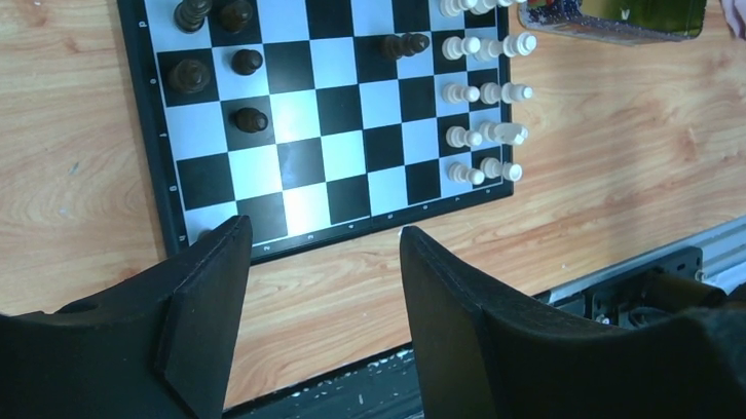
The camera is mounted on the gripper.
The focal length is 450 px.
Operator: the board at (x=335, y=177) less than 7 cm from the end effector fingertips
Robot: No.
Operator: Give the along-axis distance from the fingertip plane to the dark pawn at (x=189, y=13). In cm, please. No need to be exact.
Robot: 13 cm.
Operator: If the gripper were to line up with the dark pawn at (x=189, y=13), would it shift left or right?
Robot: Left.
